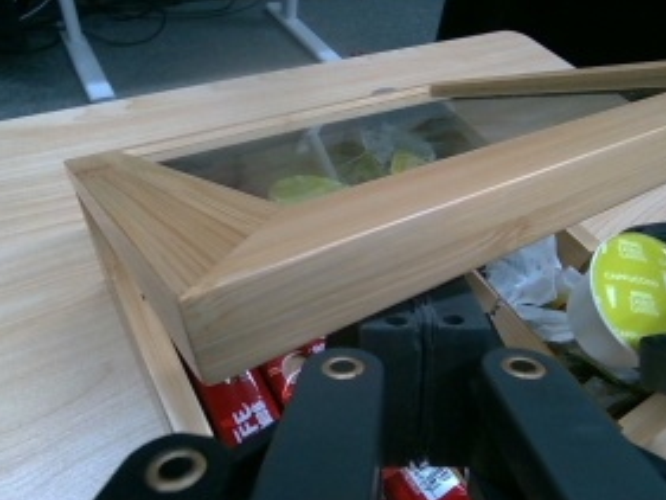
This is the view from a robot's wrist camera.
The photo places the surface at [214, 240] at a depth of 87 mm.
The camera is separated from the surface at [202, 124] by 413 mm.
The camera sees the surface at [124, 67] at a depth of 1646 mm.
